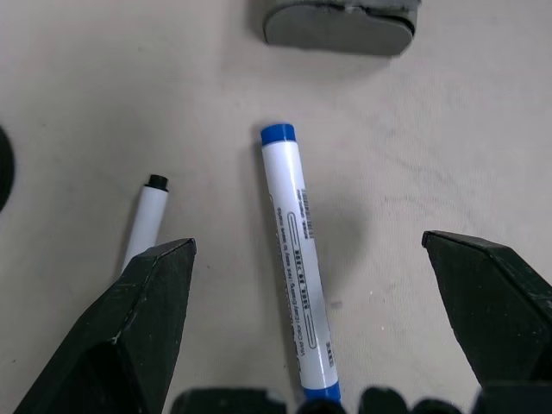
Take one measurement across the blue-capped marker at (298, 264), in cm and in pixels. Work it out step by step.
Physical size ≈ 1.2 cm
Endpoints: (283, 267), (317, 261)
Apparent size = √((317 - 283)² + (267 - 261)²) = 35 px
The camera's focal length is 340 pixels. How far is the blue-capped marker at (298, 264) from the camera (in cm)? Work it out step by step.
Distance from the camera = focal length × physical size / apparent size = 340 × 1.2 / 35 = 11.7 cm
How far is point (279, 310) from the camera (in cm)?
12.9
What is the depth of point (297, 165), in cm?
12.5
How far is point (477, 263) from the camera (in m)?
0.078
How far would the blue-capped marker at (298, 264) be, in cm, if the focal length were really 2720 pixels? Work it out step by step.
Distance from the camera = focal length × physical size / apparent size = 2720 × 1.2 / 35 = 93.3 cm
